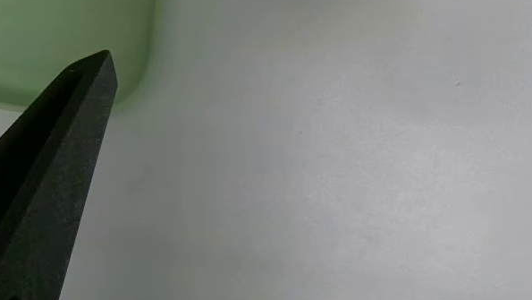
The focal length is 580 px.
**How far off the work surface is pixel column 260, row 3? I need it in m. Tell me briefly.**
Its height is 0.000 m.

